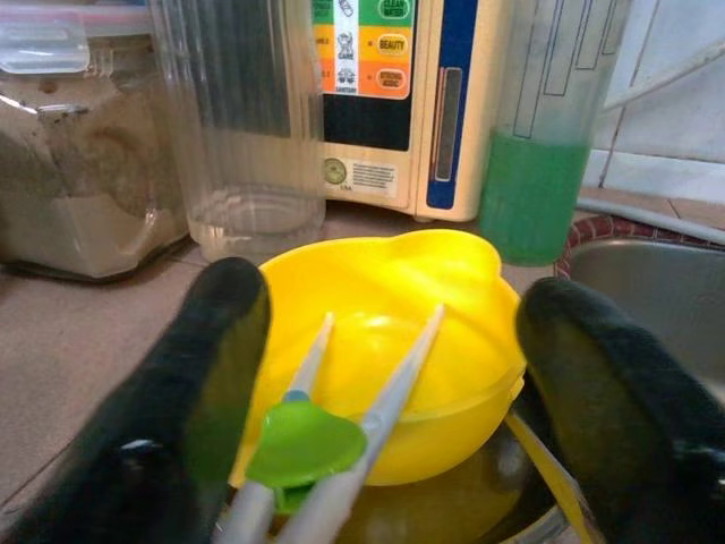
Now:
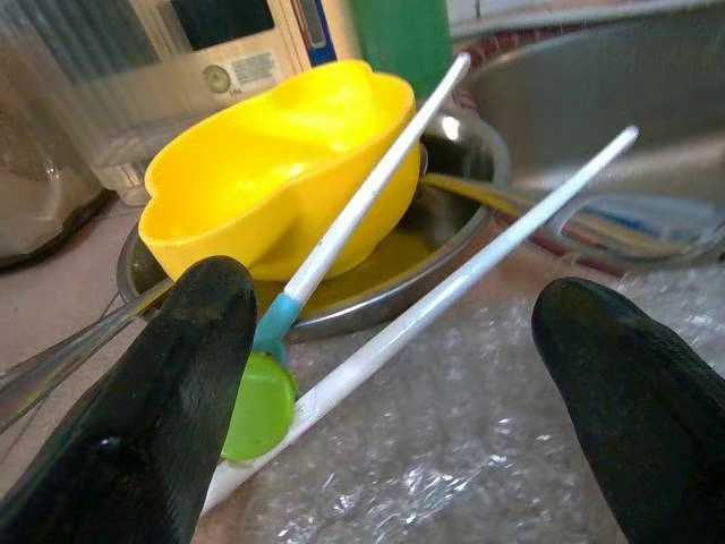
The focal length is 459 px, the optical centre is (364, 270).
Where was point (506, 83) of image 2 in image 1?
[608, 267]
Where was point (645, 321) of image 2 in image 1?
on the gripper
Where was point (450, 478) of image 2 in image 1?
out of view
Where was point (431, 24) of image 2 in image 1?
[558, 202]
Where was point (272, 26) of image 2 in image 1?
[405, 149]
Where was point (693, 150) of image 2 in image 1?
out of view
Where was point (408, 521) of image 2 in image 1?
out of view
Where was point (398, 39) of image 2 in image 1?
[521, 204]
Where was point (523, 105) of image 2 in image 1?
[616, 293]
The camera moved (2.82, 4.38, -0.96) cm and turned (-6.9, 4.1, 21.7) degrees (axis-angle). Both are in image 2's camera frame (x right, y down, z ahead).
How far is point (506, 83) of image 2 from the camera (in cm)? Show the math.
Same point in image 1: (608, 267)
Lens distortion: small
With the camera's turn undone = (608, 267) rotated by (6.9, -4.1, -21.7) degrees = (544, 131)
Parallax in y = 131 - 83 = 48 px
Pixels from centre = 131 - 270 = -139 px
Depth = (focal length * move down - pixels from centre * move ahead) / parallax = (459 * 4.38 - (-139) * (-0.96)) / 48 = (2010.42 - 133.44) / 48 = 1876.98 / 48 = 39.1 cm
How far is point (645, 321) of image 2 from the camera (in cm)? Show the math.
Same point in image 1: it moves with the camera, so can't triangulate
Depth ≈ 7.6 cm
